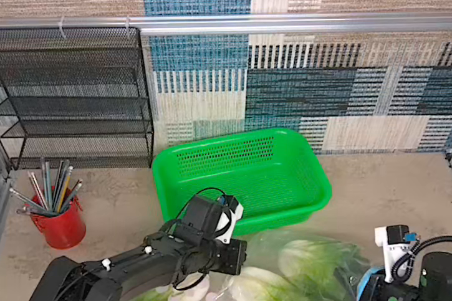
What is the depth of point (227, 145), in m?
1.145
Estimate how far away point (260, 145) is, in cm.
116.5
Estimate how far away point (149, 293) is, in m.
0.882
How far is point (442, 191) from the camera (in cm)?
115.9
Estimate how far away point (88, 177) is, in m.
1.198
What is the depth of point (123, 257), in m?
0.637
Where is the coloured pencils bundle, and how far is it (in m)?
(60, 195), 1.024 m
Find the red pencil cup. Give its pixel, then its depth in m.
(65, 230), 1.060 m
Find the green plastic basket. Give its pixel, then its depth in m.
(271, 176), 1.190 m
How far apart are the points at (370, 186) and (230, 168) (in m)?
0.356
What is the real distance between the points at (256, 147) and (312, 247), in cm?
35.9
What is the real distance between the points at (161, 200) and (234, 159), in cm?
25.0
